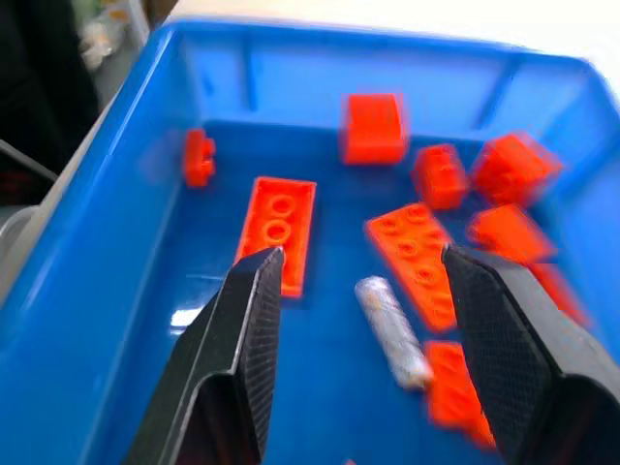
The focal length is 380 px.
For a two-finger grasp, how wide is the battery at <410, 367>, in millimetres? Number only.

14

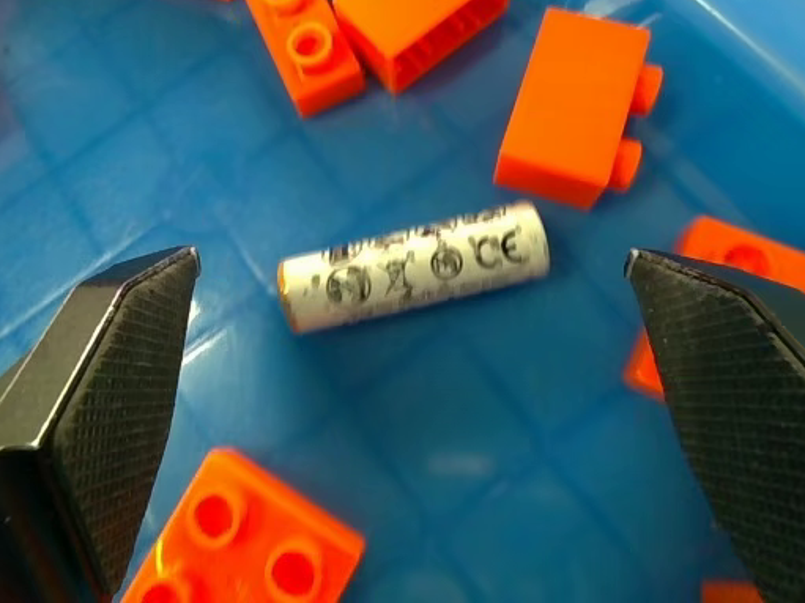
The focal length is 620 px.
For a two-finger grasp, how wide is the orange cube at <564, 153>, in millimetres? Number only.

18

